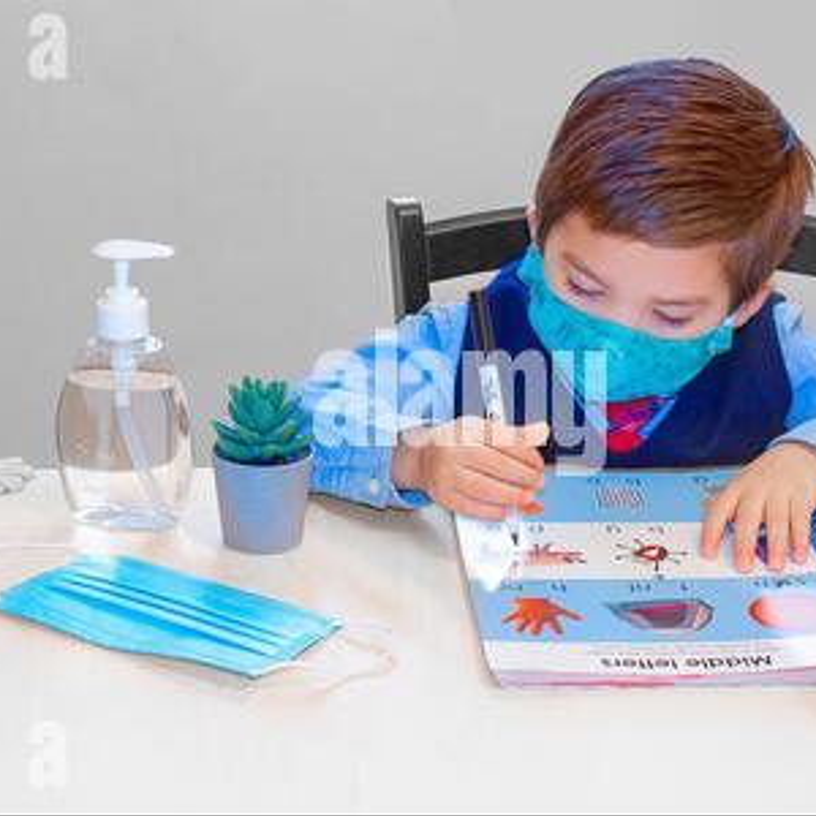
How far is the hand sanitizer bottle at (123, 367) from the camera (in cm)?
105.4
